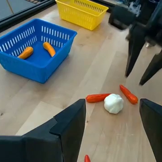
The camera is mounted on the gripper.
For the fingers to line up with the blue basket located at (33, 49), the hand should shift 17.0 centimetres to the left.
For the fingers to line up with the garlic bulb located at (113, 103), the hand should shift 1.4 centimetres to the right.
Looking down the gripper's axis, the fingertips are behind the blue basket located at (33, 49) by 26.1 centimetres.
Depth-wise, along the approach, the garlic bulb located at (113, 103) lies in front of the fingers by 13.9 centimetres.
